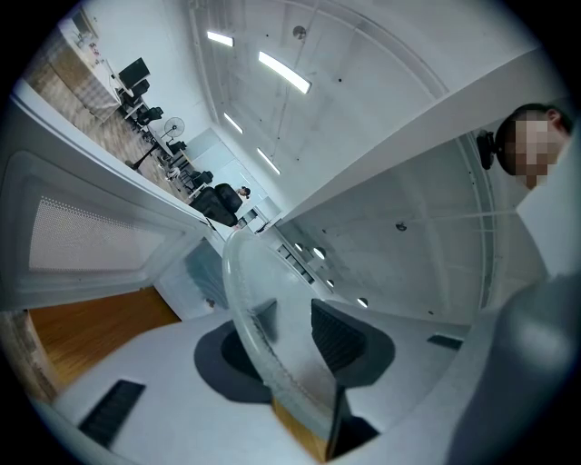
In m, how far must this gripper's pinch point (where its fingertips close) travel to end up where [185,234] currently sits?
0.251

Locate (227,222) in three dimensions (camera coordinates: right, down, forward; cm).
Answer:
(-67.0, -12.1, 136.8)

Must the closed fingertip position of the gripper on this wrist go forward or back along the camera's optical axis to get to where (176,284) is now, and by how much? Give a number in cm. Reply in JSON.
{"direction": "forward", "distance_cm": 19.3}

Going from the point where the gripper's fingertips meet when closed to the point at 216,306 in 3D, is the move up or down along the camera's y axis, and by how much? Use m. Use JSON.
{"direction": "down", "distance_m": 0.193}

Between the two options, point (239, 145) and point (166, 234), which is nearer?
point (166, 234)

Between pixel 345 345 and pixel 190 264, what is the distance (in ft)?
1.686

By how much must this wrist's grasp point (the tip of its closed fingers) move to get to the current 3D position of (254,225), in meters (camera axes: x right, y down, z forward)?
(-1.282, -0.327, 4.605)

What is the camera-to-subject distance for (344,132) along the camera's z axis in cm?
198.4

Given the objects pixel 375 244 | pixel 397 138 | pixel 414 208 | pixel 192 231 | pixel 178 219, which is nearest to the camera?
pixel 178 219

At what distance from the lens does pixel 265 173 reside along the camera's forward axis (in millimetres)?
4688

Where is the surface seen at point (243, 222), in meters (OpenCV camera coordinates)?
(-1.628, -0.395, 4.576)

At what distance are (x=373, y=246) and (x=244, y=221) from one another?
3.980 metres

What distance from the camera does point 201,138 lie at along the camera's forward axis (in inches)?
146.70

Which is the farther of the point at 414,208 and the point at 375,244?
the point at 375,244

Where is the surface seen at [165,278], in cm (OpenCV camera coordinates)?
(-32.9, 11.8, 27.7)

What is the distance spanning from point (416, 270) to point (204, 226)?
139.66 inches

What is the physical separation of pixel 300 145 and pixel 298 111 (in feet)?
2.587

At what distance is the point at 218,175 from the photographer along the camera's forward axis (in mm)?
4089

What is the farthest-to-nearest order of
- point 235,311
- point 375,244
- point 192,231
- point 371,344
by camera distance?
point 375,244 > point 192,231 > point 235,311 > point 371,344

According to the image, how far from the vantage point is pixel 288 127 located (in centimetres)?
274.2

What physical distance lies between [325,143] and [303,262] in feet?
16.360

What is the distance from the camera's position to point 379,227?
2.476 metres

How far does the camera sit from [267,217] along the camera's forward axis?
15.748 ft

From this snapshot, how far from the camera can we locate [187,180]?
142.22 inches

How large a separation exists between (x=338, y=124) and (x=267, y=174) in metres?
3.235

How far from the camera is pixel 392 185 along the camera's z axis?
5.833 feet

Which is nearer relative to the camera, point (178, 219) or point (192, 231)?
point (178, 219)
